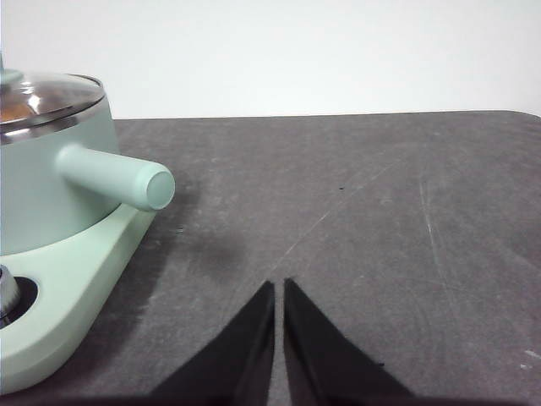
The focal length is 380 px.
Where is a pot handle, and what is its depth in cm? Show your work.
Pixel: (141, 183)
Opposite edges: (110, 196), (120, 155)
Size in pixels = sqrt((120 - 110)^2 + (196 - 155)^2) = 42 px
Physical size ≈ 2.8 cm
Depth = focal length * physical size / size in pixels = 380 * 2.8 / 42 = 25.3 cm
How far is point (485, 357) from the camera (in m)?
0.255
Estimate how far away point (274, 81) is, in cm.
69.4
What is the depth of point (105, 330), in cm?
28.4
